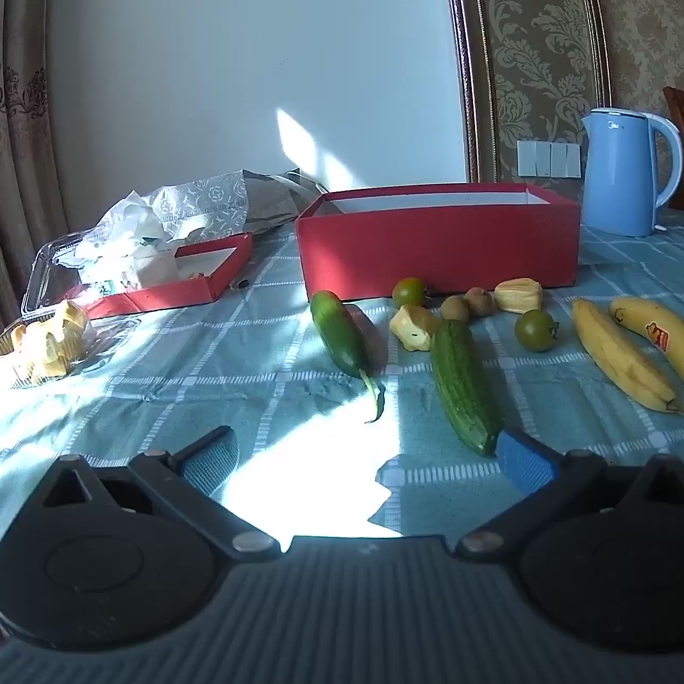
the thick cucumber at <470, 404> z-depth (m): 0.23
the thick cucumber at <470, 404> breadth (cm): 3
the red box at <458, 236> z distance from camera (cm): 38
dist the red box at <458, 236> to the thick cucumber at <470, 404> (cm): 21
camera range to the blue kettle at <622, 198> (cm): 56
